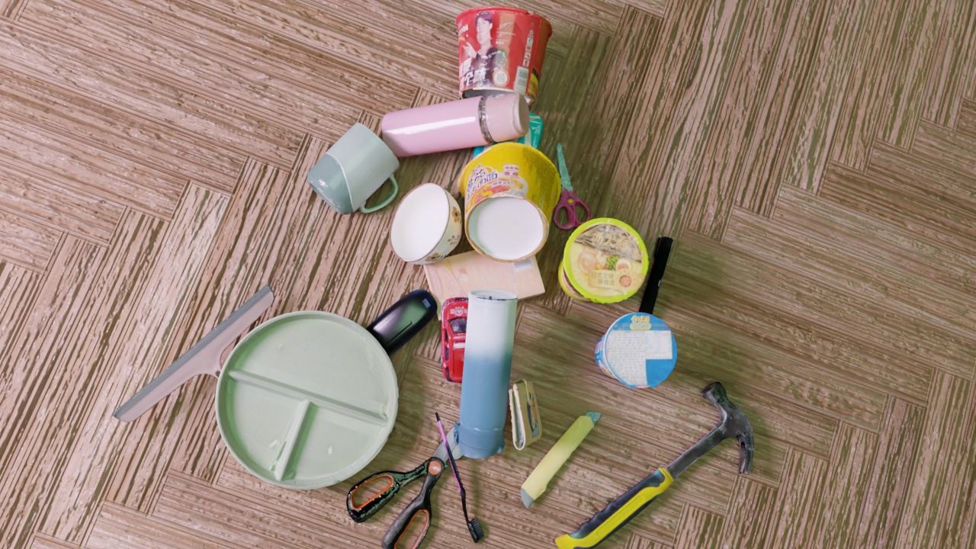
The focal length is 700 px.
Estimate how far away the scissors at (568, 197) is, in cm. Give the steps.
Edges: (556, 145), (589, 219)
Physical span across the view: about 12.0 cm
Span in pixels = sqrt((589 - 556)^2 + (219 - 145)^2) = 81 px
Distance from the camera = focal length * physical span / span in pixels = 700 * 12.0 / 81 = 103.7 cm
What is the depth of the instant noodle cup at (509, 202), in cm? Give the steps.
Edges: (508, 141), (508, 262)
Physical span across the view: about 16.1 cm
Span in pixels = 262 - 141 = 121 px
Distance from the camera = focal length * physical span / span in pixels = 700 * 16.1 / 121 = 93.1 cm
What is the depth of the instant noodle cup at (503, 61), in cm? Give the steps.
Edges: (527, 11), (528, 103)
Physical span across the view: about 13.1 cm
Span in pixels = sqrt((528 - 527)^2 + (103 - 11)^2) = 92 px
Distance from the camera = focal length * physical span / span in pixels = 700 * 13.1 / 92 = 99.7 cm
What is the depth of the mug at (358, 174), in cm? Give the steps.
Edges: (388, 146), (329, 206)
Physical span across the view: about 11.6 cm
Span in pixels = sqrt((388 - 329)^2 + (206 - 146)^2) = 84 px
Distance from the camera = focal length * physical span / span in pixels = 700 * 11.6 / 84 = 96.7 cm
